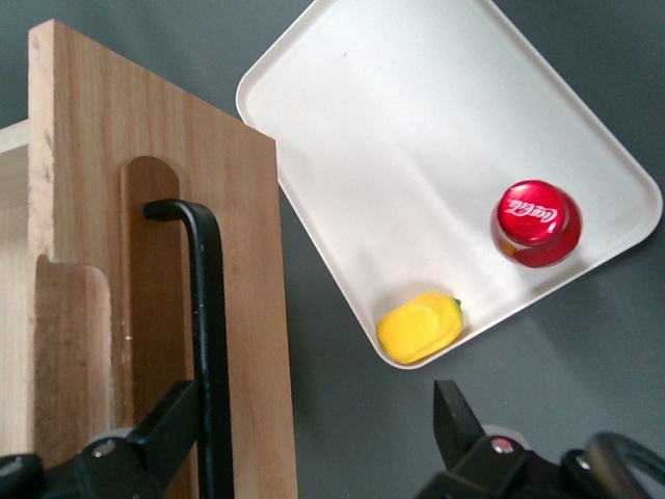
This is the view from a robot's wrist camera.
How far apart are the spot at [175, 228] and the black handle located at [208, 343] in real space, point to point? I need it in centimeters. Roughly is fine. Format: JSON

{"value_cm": 6}

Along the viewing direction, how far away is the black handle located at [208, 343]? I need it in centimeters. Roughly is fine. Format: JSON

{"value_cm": 15}

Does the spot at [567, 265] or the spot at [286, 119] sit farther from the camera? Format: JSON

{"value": "spot at [286, 119]"}

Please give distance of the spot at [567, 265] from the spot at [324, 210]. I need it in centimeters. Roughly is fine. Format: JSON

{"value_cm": 24}

